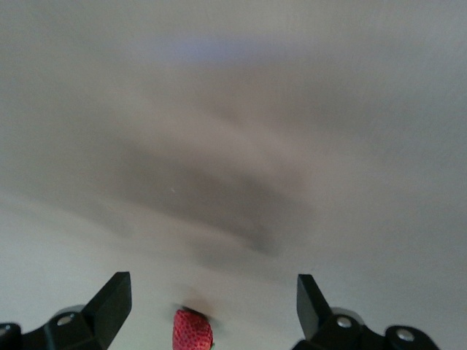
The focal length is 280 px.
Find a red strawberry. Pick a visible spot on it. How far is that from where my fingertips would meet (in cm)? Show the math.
Where the fingertips would meet: at (216, 278), depth: about 16.4 cm
Red strawberry: at (192, 335), depth: about 21.2 cm
Forward = object depth - fingertip depth = 21.2 - 16.4 = 4.8 cm
Right of the fingertips: about -2.2 cm
Down from the fingertips: about 6.0 cm
Distance = sqrt(forward^2 + right^2 + down^2) = sqrt(4.8^2 + (-2.2)^2 + 6.0^2) = 8.0 cm
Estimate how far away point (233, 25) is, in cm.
11.6
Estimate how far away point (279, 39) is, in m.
0.116
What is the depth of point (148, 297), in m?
0.229
